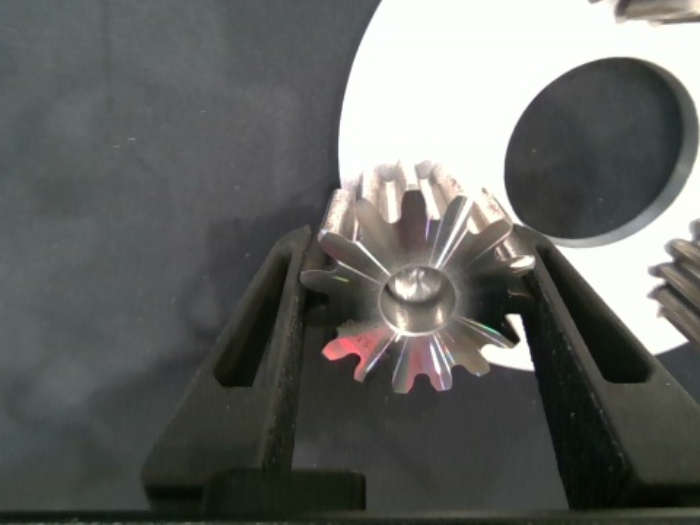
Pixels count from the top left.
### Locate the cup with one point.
This photo doesn't show any cup.

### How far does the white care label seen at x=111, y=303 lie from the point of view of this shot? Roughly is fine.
I can't answer that: there isn't a white care label in the photo.

